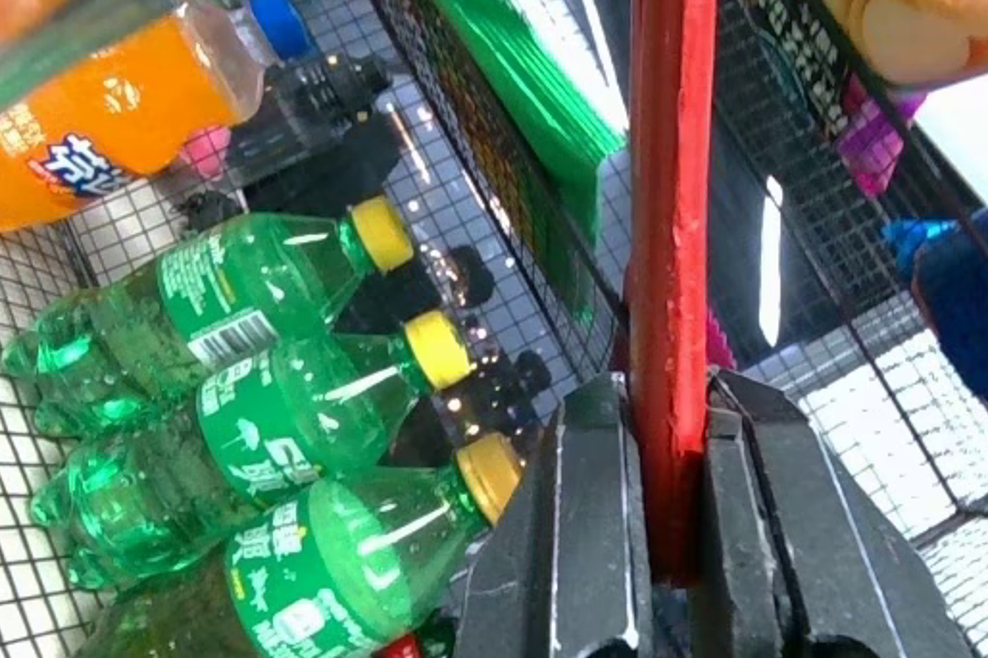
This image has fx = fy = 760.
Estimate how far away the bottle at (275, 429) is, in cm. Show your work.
Actual size ≈ 15.0 cm
Opposite edges: (69, 537), (456, 336)
Apparent size = √((456 − 69)² + (537 − 336)²) = 436 px
Depth = focal length × actual size / apparent size = 760 × 15.0 / 436 = 26.1 cm
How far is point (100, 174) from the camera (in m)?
0.307
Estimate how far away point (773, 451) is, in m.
0.074
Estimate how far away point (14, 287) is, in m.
0.313
